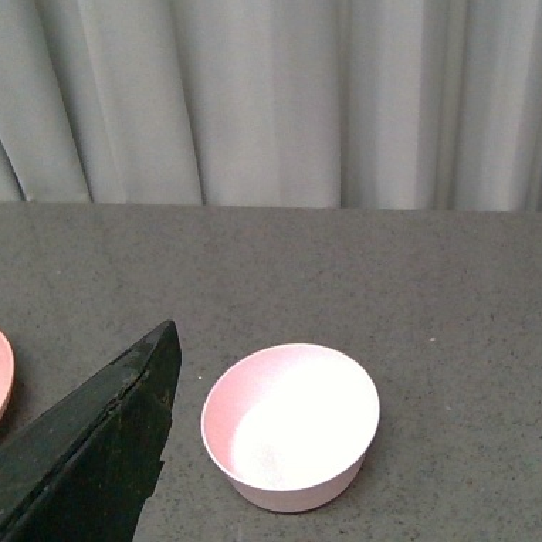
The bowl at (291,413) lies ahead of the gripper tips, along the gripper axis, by 21.3 cm.
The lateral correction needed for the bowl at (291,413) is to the left.
